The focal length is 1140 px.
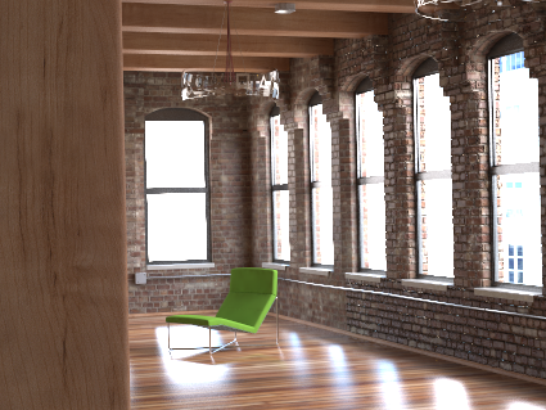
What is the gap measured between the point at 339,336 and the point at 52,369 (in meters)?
11.1

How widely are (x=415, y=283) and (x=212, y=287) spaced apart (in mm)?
5309

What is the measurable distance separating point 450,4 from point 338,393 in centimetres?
386

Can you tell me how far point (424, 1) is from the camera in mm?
5113

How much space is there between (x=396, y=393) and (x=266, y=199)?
7154 mm

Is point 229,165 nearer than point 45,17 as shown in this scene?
No

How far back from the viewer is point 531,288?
928cm

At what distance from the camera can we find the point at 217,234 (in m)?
15.8

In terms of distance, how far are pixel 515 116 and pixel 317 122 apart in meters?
4.60

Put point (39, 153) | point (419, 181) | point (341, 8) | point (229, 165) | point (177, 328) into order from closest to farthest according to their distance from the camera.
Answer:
point (39, 153) → point (341, 8) → point (419, 181) → point (177, 328) → point (229, 165)

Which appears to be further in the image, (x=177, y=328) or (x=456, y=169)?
(x=177, y=328)

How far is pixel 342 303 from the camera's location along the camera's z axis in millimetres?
12756

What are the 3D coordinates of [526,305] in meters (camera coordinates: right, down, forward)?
(2.02, 0.80, 9.06)

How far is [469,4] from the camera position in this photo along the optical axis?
218 inches

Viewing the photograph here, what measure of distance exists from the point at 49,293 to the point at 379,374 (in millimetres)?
8204

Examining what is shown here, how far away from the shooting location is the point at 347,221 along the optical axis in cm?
1269

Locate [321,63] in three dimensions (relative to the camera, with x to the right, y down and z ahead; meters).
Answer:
(0.55, -1.58, 12.70)

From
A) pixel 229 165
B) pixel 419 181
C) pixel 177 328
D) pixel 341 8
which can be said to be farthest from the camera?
pixel 229 165

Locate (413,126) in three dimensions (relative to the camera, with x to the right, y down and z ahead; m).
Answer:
(1.39, -0.78, 11.29)

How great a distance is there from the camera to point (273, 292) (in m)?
11.7

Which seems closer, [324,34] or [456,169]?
[456,169]

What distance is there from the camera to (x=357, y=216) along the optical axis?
41.5ft

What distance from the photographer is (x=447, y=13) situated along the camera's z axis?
559 centimetres
